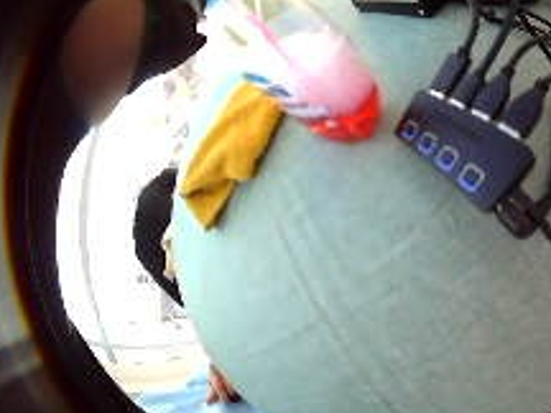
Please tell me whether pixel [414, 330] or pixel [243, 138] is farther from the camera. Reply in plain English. Of the two, pixel [414, 330] and pixel [243, 138], the farther is pixel [243, 138].
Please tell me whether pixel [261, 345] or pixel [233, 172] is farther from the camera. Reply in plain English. Of the two, pixel [261, 345] and pixel [233, 172], the farther is pixel [233, 172].
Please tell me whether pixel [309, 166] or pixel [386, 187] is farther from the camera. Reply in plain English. Of the two, pixel [309, 166] and pixel [386, 187], the farther is pixel [309, 166].
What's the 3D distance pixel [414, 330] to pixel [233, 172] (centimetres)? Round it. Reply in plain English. From pixel [414, 330] to pixel [233, 172] it is 23 centimetres.
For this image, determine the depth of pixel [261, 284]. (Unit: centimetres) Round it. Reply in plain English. In this image, the depth of pixel [261, 284] is roughly 20 centimetres.
